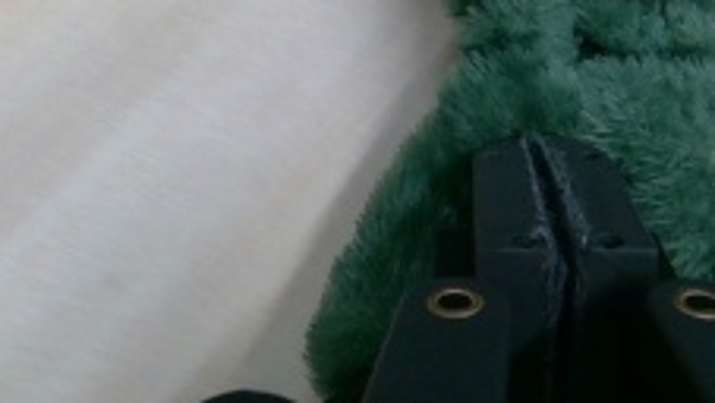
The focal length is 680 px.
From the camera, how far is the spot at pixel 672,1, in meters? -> roughly 0.094 meters
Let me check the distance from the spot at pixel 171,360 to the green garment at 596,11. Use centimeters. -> roughly 8.1 centimeters
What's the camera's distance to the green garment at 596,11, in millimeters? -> roughly 94 millimeters
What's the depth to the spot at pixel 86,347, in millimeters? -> roughly 108 millimeters
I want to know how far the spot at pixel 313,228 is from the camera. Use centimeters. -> roughly 11.4 centimeters
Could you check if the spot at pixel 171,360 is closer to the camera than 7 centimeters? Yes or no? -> no
